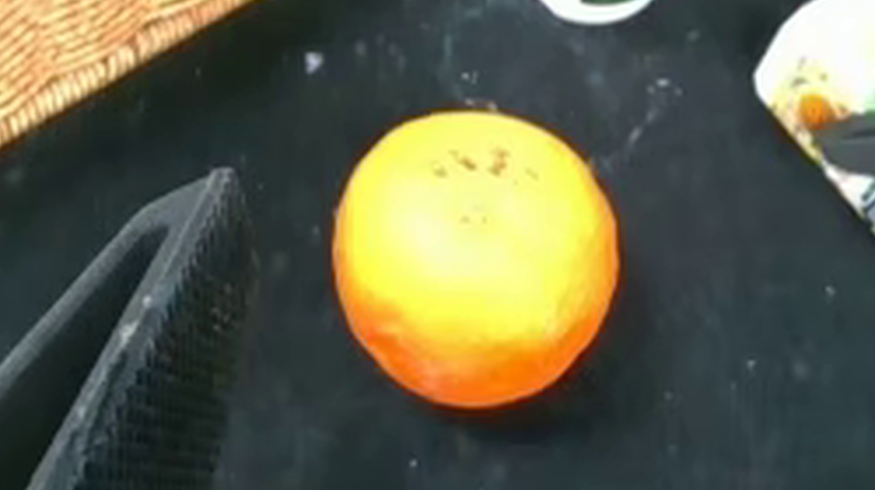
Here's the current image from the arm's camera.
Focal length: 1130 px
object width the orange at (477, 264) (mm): 68
